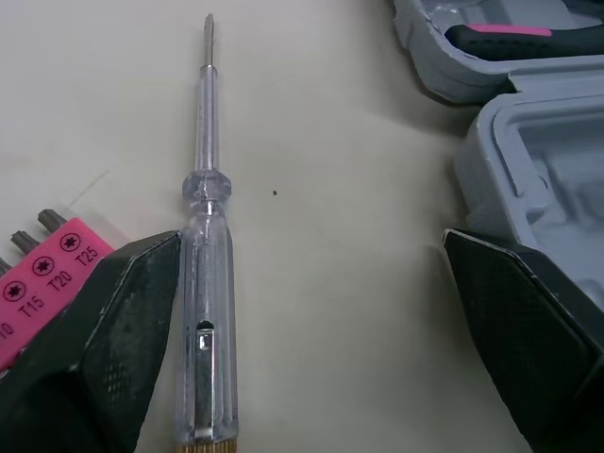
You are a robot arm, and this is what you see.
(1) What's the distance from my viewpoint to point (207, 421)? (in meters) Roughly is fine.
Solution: 0.08 meters
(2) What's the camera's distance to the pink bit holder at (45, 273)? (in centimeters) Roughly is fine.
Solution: 9 centimeters
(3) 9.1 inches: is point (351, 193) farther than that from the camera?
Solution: no
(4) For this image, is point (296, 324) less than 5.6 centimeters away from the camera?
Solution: no
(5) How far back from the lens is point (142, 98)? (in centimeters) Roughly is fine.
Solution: 12 centimeters
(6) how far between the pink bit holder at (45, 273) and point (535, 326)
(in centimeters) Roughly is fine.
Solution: 11 centimeters
